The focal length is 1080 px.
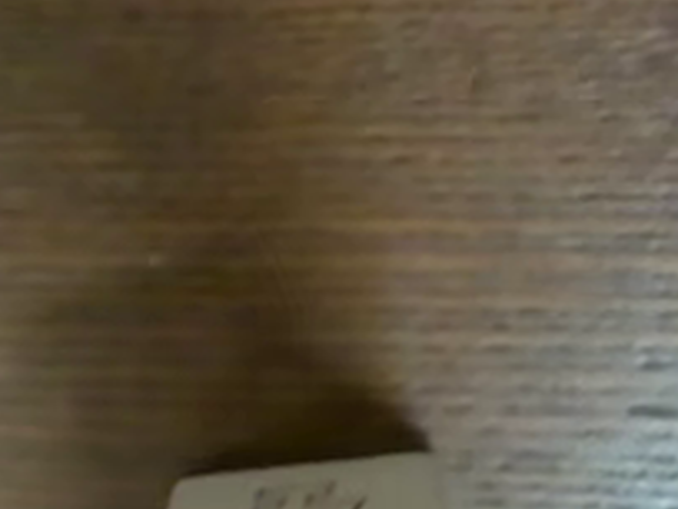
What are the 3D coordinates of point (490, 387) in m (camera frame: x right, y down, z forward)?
(0.017, 0.015, 0.121)

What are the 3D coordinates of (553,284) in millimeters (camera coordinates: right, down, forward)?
(23, 3, 117)

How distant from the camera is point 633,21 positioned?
0.110m

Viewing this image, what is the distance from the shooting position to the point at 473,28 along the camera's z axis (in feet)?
0.361

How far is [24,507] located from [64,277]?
0.030m

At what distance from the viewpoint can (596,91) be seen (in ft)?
0.366

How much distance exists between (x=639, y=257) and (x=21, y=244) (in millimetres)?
66

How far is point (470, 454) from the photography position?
123 millimetres

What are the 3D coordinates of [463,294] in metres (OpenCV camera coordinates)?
(0.013, 0.005, 0.118)

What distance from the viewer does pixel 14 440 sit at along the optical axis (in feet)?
0.404

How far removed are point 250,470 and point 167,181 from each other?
0.113 feet

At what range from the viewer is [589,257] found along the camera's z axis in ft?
0.382

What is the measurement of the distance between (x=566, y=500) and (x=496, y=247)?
0.104 ft

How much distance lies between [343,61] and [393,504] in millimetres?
46

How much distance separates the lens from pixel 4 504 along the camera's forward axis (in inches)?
4.95

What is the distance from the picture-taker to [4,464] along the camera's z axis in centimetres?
12.4

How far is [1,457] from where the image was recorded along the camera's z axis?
12.4 cm
